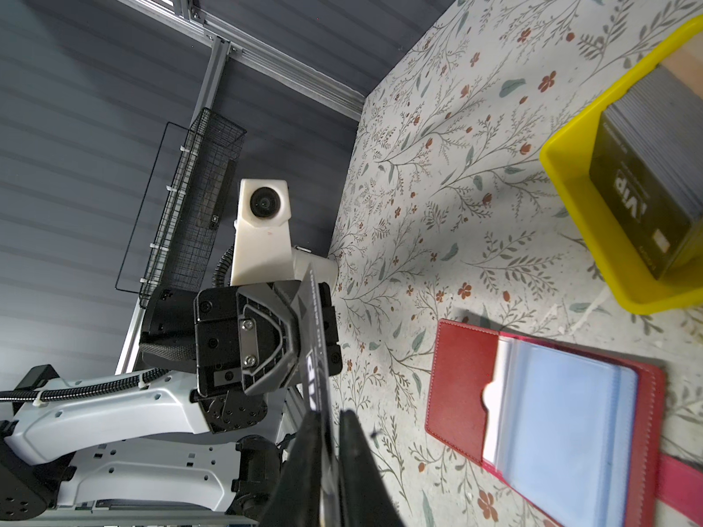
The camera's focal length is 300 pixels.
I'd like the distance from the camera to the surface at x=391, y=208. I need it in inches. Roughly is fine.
20 in
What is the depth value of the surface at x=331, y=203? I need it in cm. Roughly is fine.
80 cm
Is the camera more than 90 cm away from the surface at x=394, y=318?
no
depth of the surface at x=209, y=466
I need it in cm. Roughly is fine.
38 cm
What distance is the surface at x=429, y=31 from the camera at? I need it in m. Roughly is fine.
0.53 m
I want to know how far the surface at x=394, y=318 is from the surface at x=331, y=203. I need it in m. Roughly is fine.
0.46 m
